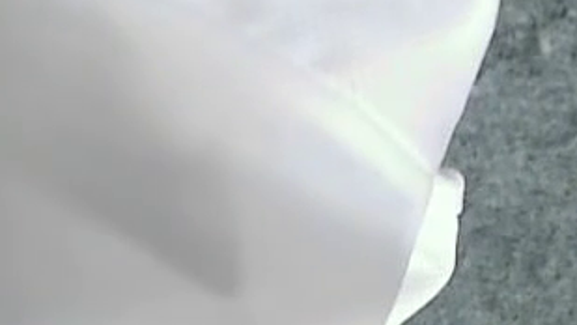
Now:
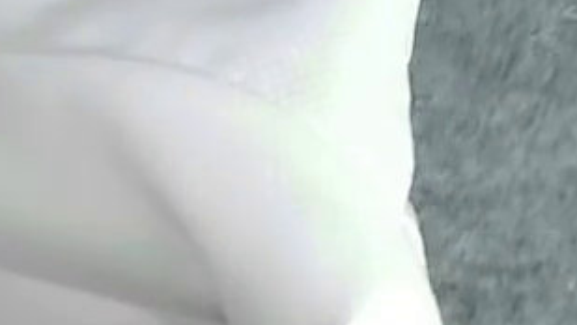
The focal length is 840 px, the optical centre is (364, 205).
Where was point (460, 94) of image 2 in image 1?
out of view
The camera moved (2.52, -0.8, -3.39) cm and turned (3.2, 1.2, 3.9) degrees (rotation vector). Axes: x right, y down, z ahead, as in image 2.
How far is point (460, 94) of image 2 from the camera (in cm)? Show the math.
Same point in image 1: out of view, so can't triangulate
Depth by eye ≈ 22.4 cm
